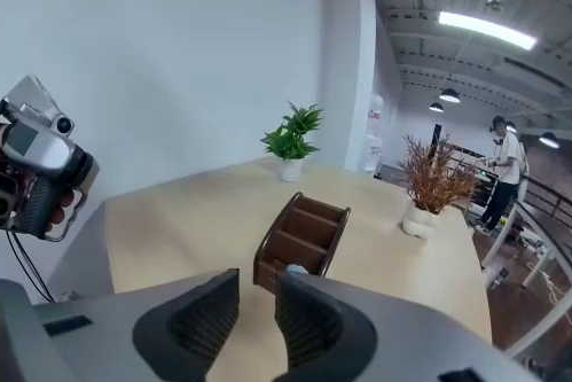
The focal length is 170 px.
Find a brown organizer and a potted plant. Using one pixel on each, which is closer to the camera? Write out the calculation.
Brown organizer: pixel (320, 230), depth ≈ 24.9 cm
Potted plant: pixel (287, 143), depth ≈ 56.5 cm
Compare the depths: 24.9 < 56.5
Closer to the camera: brown organizer
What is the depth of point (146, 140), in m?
0.533
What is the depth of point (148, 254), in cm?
29.7
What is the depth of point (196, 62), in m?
0.542
